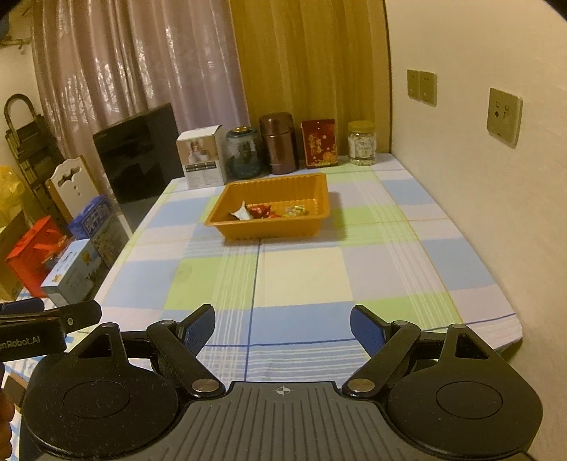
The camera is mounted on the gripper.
(1) Determine whether the point at [85, 83] is positioned at a distance of less than 60 cm from the camera. Answer yes or no.
Solution: no
(2) Determine whether the point at [296, 226] is positioned at a distance of less than 30 cm from the camera. Answer yes or no.
Solution: no
(3) Determine whether the point at [291, 89] is positioned at a distance of less than 50 cm from the camera. Answer yes or no.
Solution: no
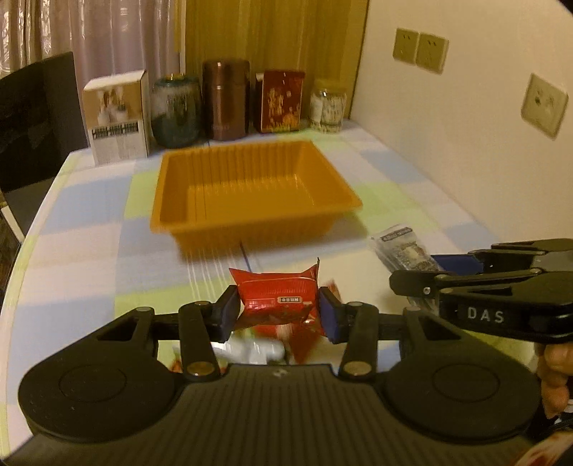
(4) Determine whether the point at [319, 153] is positioned at a distance of less than 29 cm from the camera. Answer yes or no.
Solution: no
(5) Determine whether the point at [404, 244] is positioned at a distance of less than 30 cm from the camera. Answer yes or no.
Solution: yes
(6) Determine whether the point at [184, 286] is positioned at a distance of less than 60 cm from the camera. Answer yes or no.
Solution: yes
